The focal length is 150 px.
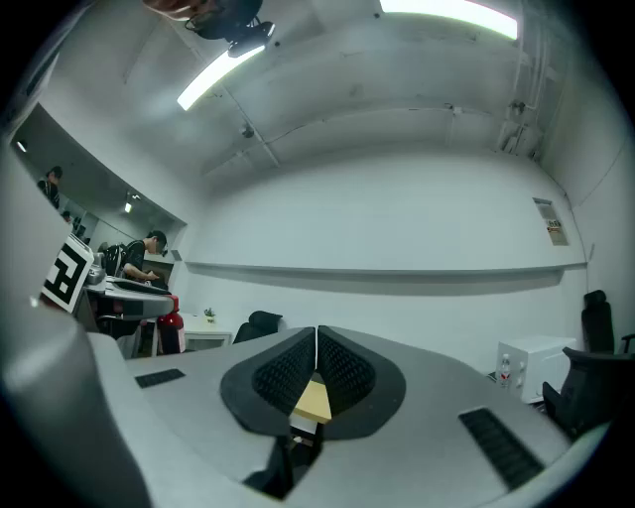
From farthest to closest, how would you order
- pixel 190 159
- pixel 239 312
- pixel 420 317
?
pixel 190 159 > pixel 239 312 > pixel 420 317

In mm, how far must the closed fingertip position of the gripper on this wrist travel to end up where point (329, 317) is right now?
1156

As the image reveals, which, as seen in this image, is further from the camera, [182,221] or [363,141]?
[182,221]

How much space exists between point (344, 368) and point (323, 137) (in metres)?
2.21

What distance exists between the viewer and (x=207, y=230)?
218.6cm

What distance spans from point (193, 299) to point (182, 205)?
173.1 cm

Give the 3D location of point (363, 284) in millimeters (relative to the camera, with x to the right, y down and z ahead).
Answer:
(384, 250, 1176)

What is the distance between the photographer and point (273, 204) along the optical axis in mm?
1754

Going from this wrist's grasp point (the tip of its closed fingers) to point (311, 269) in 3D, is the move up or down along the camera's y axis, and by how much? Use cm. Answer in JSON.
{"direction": "down", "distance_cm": 7.9}

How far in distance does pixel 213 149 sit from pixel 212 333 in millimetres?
2837

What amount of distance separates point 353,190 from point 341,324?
4.029ft

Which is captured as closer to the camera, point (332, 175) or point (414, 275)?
point (414, 275)

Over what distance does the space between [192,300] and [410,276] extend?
2.85 m

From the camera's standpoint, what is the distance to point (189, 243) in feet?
7.50

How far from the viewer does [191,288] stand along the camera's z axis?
202.2 centimetres

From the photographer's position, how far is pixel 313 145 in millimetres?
1761

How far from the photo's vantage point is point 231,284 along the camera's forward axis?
5.576 feet

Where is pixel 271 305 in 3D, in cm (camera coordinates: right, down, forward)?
(-44.3, 50.5, 139.1)

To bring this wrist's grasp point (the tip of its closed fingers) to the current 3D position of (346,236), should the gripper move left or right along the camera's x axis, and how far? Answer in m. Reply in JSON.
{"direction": "right", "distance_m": 0.256}

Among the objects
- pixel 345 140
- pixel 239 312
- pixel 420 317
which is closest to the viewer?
pixel 420 317

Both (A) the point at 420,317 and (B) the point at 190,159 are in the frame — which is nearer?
(A) the point at 420,317

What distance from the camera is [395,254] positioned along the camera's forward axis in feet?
3.32

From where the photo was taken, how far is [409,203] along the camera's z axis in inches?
44.28

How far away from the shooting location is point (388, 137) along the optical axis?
4.785ft

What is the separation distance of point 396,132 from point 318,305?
2.11 meters

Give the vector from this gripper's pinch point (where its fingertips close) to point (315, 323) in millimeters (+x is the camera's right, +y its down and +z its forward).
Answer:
(-6, 533, 1071)

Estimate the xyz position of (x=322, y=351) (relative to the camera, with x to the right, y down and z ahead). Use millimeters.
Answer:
(5, 70, 96)
